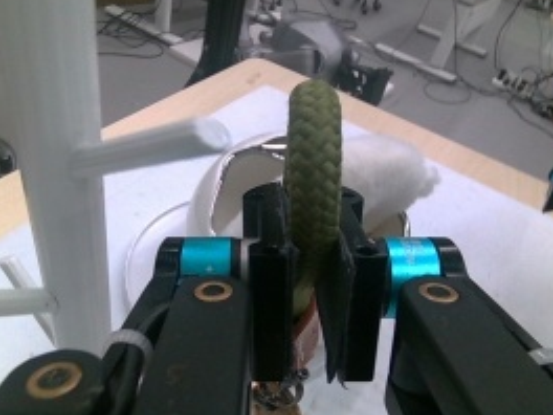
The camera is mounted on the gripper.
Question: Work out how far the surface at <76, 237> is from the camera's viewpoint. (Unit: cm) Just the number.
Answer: 12.7

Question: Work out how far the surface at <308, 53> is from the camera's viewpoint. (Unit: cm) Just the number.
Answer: 193.0

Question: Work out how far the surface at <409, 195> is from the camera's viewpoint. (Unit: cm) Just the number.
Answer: 24.2

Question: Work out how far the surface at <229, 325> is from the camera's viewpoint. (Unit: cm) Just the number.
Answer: 6.5

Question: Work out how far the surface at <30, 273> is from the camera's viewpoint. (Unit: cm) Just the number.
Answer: 30.0

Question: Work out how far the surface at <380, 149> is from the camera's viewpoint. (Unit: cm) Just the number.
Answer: 21.3

